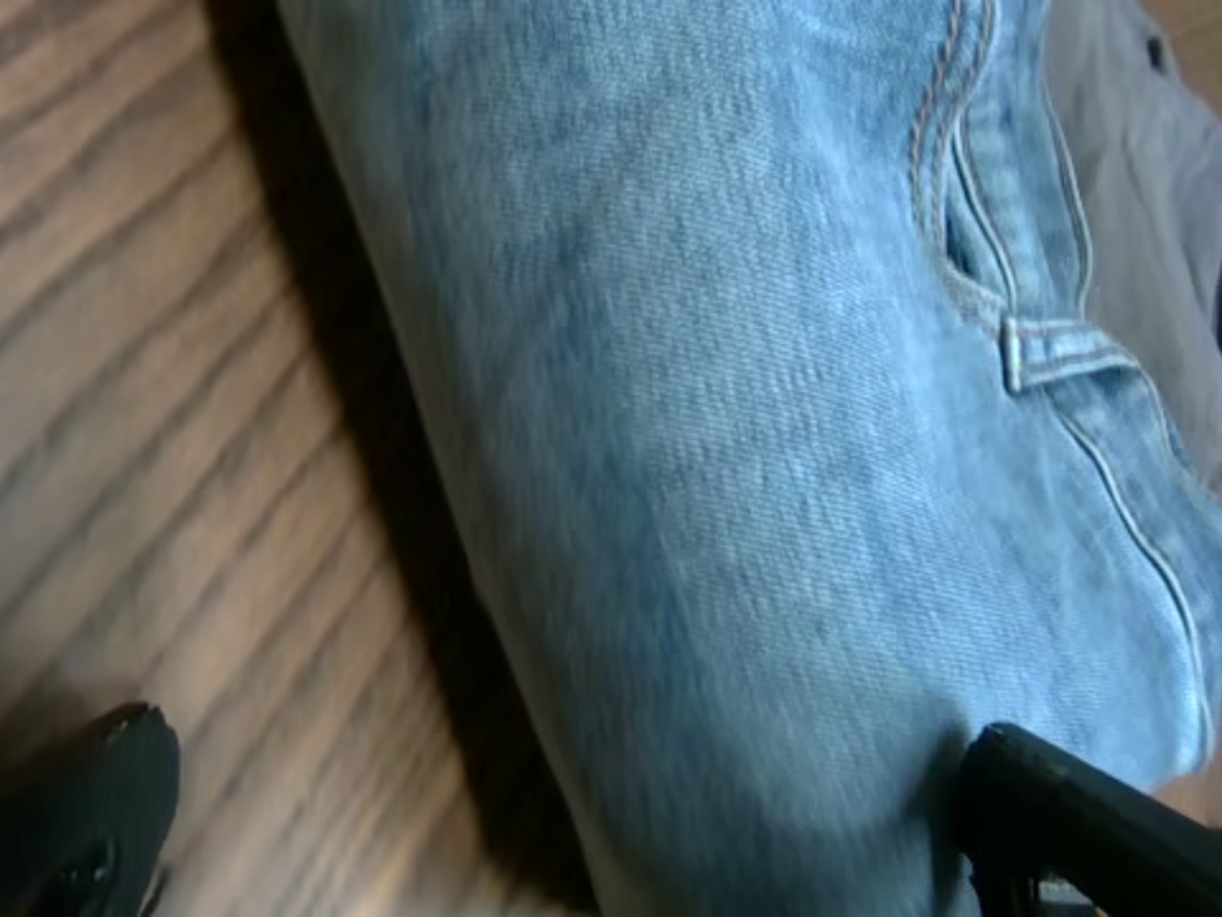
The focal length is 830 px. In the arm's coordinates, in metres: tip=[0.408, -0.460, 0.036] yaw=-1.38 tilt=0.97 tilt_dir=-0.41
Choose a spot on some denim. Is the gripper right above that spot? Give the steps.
Denim: at (851, 536)
Where the gripper would land: (401, 741)
Error right in the image ≈ 0.022 m
Error up in the image ≈ 0.024 m
Image right, in the arm's axes = (cos(yaw), sin(yaw)) = (cos(-1.38), sin(-1.38)) = (0.190, -0.982)
Image up, in the arm's axes = (-sin(yaw), cos(yaw)) = (0.982, 0.190)
Move = error right · image right + error up · image up = 0.022 · (0.190, -0.982) + 0.024 · (0.982, 0.190) = (0.028, -0.017) m
Target = tip + move = (0.408, -0.460) + (0.028, -0.017) = (0.436, -0.477) m
Length of the move = √(0.028² + (-0.017)²) = 0.033 m
Lined up (within 0.02 m)? 0.033 ≥ 0.02, so no
